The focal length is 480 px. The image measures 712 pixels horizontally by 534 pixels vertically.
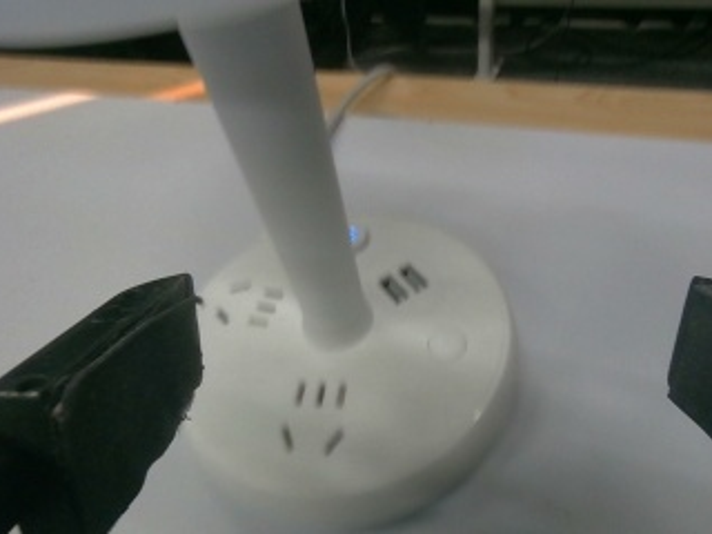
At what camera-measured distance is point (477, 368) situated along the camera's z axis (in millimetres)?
145

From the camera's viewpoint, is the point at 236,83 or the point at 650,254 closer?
the point at 236,83

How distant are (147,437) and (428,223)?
185mm

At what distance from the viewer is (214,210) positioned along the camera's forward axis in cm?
27.2

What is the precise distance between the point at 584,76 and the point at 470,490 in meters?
1.772

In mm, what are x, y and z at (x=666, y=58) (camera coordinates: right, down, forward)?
(1073, -719, 1600)

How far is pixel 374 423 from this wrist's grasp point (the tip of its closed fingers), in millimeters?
46

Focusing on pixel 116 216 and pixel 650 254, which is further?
pixel 116 216

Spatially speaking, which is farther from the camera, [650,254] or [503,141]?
[503,141]

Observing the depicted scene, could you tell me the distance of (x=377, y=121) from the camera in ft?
1.029

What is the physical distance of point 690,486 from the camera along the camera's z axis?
14.0cm

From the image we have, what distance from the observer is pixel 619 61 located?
1628mm

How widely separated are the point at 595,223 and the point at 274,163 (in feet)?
0.568

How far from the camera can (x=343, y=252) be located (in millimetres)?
135

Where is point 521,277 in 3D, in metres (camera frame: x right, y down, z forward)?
(0.072, 0.004, 0.206)

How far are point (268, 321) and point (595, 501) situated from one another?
11.9cm

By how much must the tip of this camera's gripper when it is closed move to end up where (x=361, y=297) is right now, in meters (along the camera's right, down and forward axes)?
(-0.013, 0.001, 0.042)

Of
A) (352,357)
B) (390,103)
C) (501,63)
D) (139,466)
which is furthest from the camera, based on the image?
(501,63)

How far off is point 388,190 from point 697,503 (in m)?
0.187

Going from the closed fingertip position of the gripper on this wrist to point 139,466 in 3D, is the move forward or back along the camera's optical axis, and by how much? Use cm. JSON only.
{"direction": "back", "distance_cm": 4.0}

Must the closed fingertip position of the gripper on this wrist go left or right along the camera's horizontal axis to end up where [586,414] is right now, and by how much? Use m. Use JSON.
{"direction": "right", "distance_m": 0.064}

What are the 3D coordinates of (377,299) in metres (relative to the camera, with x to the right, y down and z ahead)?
(0.008, 0.011, 0.169)

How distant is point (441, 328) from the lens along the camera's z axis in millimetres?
156

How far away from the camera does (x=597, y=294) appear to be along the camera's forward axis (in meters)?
0.194

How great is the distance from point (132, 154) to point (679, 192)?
0.325 meters

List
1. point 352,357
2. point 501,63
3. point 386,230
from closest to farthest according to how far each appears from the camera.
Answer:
point 352,357 < point 386,230 < point 501,63

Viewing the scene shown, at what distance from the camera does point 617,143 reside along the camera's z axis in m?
0.261
